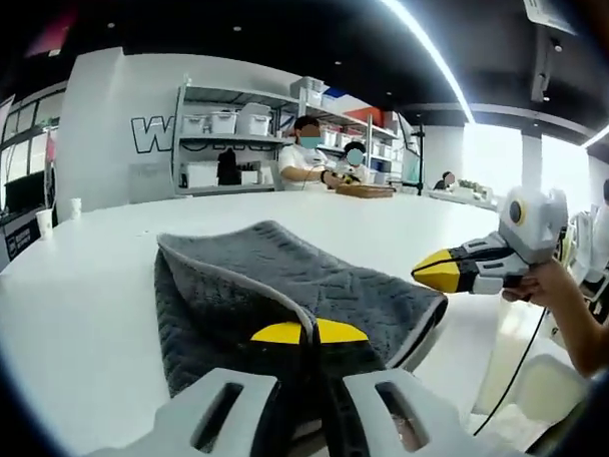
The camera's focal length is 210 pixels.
pixel (346, 369) depth (from camera): 61 millimetres.
depth order pixel (475, 188) vs pixel (430, 111) - farther: Pixel (430, 111).
pixel (169, 313) observed depth: 161 millimetres.
pixel (316, 158) observed depth: 1675 millimetres.
camera-to-pixel (242, 264) distance: 266 millimetres.
pixel (348, 220) camera depth: 619 millimetres.
